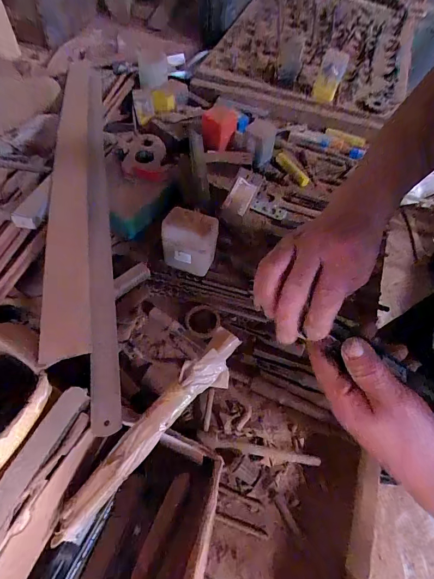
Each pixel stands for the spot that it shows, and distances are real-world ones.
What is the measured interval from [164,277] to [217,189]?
0.231m

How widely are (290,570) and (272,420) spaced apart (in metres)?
0.159

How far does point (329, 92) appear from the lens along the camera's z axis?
78.0 cm

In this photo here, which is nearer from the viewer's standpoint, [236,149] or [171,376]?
[171,376]

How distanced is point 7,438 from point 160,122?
0.654m

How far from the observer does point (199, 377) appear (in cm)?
33.0

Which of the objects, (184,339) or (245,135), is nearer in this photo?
(184,339)

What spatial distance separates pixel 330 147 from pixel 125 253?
21.19 inches

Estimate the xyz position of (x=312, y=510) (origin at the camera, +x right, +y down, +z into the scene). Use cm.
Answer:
(11.5, 26.7, 39.9)

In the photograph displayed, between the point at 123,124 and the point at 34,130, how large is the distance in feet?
0.574

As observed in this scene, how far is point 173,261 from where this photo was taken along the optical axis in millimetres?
550

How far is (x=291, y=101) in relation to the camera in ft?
2.603

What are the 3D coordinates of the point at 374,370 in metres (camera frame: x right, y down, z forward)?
(0.123, 0.063, 0.256)

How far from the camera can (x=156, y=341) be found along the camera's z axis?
0.499 metres

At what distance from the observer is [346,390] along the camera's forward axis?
0.266m

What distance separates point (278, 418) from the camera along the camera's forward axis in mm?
453

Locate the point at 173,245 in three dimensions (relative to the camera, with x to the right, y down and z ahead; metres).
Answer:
(-0.069, -0.069, 0.522)

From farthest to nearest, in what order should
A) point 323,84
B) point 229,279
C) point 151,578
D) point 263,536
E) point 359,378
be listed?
point 323,84 > point 229,279 > point 263,536 > point 151,578 > point 359,378

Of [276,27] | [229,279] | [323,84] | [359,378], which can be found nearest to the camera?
[359,378]

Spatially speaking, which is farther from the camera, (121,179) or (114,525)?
(121,179)

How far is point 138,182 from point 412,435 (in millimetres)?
535

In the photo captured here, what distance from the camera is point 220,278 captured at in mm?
566

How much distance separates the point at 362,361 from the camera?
260mm
